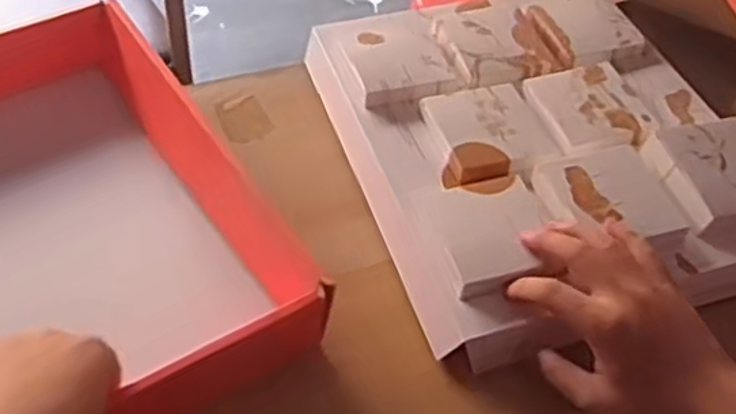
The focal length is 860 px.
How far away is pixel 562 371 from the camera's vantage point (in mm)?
580

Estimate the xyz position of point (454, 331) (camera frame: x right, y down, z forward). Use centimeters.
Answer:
(5.9, 8.4, 60.4)

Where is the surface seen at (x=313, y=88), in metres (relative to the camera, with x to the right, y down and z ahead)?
(-0.053, -0.113, 0.805)

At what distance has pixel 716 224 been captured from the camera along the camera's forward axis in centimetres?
65.0

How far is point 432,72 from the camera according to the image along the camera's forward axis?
741 millimetres

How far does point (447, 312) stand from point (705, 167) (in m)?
0.237

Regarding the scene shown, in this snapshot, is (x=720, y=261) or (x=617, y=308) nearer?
(x=617, y=308)

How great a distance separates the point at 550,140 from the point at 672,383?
0.765ft

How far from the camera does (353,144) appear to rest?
0.722 m

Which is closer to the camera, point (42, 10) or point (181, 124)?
point (181, 124)

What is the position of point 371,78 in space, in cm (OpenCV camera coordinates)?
(0.3, -11.2, 72.7)

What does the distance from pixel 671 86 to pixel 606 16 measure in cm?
9.2

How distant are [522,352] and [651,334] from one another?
0.087 meters

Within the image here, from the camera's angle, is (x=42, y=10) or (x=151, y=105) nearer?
(x=151, y=105)

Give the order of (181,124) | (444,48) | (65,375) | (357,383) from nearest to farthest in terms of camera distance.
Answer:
1. (65,375)
2. (357,383)
3. (181,124)
4. (444,48)

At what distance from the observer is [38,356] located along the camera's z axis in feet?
1.467

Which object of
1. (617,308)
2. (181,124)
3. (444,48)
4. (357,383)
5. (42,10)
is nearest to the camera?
(617,308)

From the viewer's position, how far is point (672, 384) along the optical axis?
1.782 ft

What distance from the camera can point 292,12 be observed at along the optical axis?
2.124 metres

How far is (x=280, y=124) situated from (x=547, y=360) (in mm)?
337

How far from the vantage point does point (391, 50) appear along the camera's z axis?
2.471 ft

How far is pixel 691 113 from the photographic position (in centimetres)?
74.7

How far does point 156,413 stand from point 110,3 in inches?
15.16
